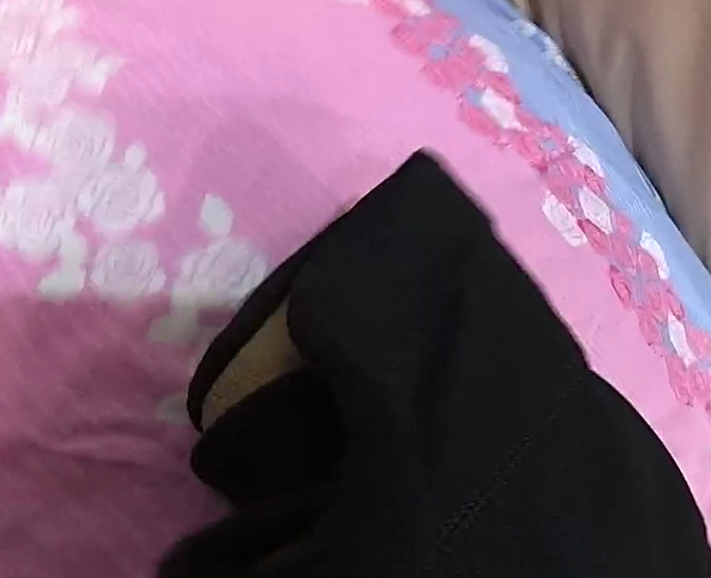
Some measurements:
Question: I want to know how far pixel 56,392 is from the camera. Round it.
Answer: The camera is 12cm from pixel 56,392.

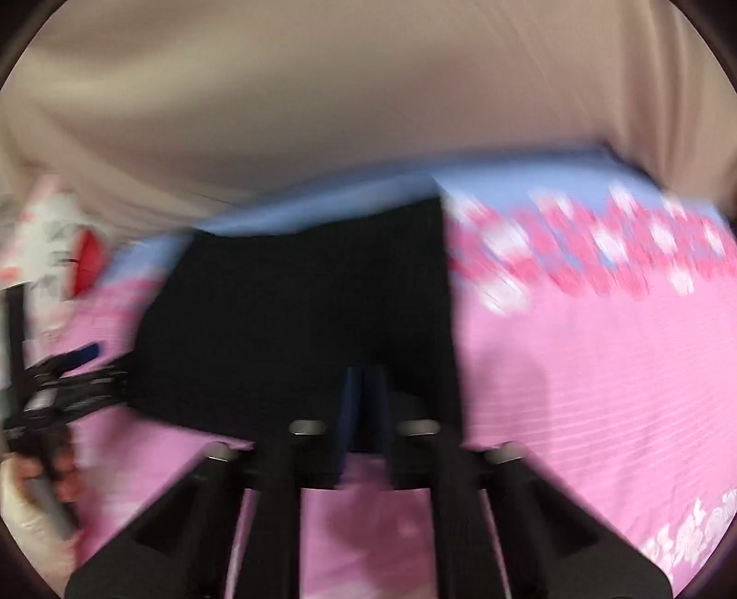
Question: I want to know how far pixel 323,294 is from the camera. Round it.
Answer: The camera is 20cm from pixel 323,294.

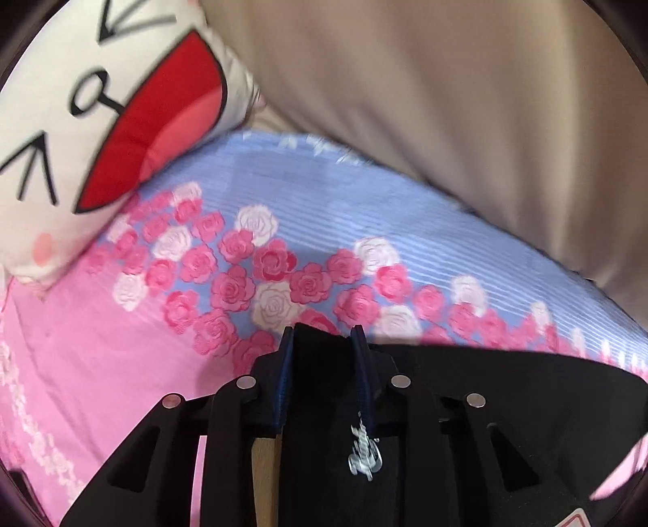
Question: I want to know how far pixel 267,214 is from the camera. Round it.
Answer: The camera is 18cm from pixel 267,214.

